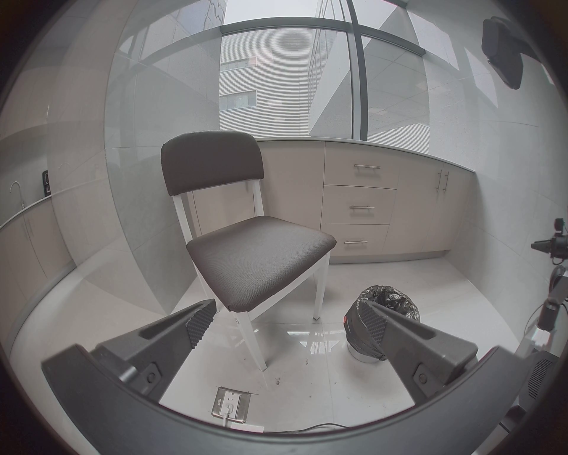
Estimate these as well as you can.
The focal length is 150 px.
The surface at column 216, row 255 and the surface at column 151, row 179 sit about 52.7cm from each other.
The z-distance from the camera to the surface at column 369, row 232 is 88.3cm.
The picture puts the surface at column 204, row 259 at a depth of 36.9cm.
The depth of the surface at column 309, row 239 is 45.8cm.
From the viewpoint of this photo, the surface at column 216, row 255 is 38.4cm away.
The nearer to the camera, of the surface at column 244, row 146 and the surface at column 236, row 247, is the surface at column 236, row 247.
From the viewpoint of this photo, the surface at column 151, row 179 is 53.2cm away.
